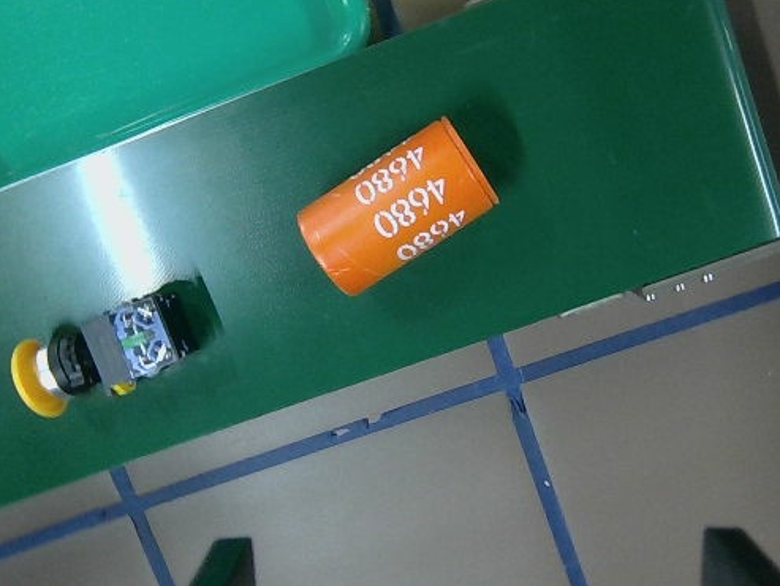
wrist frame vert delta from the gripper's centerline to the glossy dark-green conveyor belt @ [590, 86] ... up 5.0 in
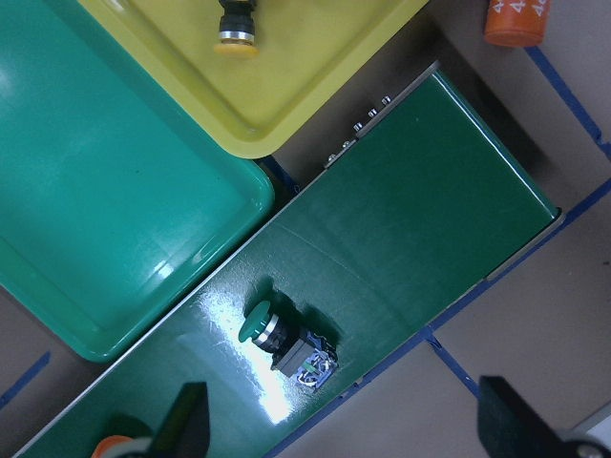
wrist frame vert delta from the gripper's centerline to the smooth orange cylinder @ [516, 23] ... up 7.5 in
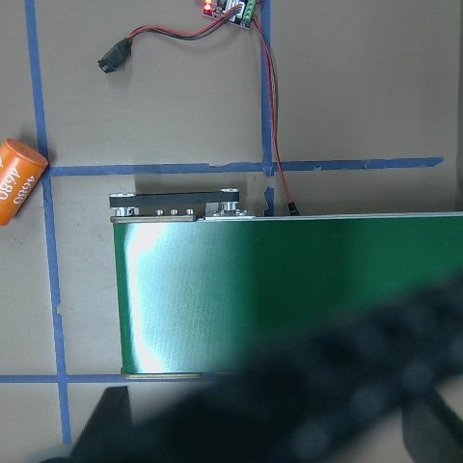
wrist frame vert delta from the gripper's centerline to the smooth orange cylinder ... up 3.5 in
